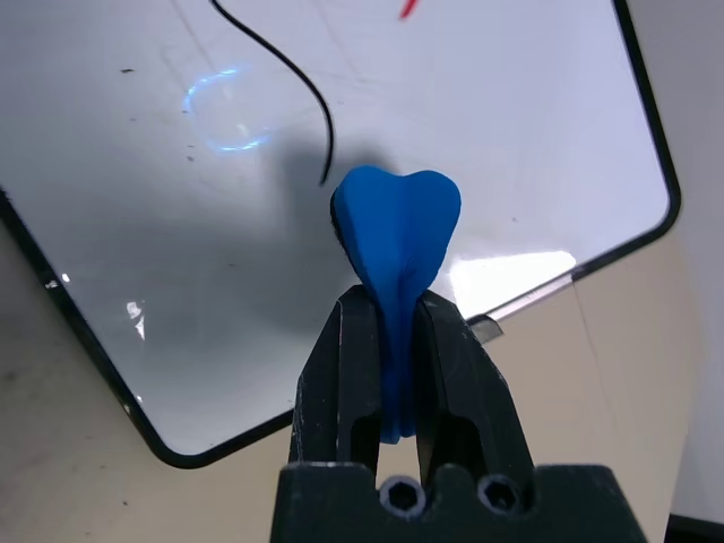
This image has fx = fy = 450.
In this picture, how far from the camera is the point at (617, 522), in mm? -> ~59 millimeters.
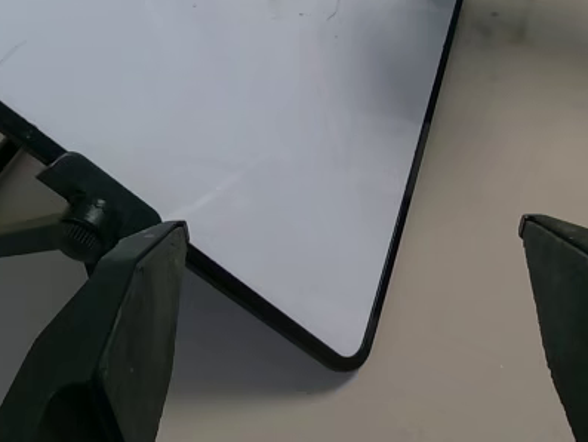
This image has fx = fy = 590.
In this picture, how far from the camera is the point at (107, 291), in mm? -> ~90 millimeters.
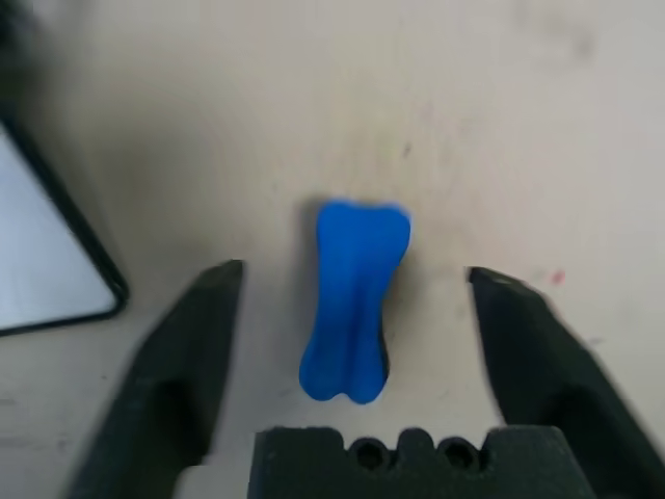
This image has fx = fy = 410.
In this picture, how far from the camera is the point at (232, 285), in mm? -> ~111 millimeters.
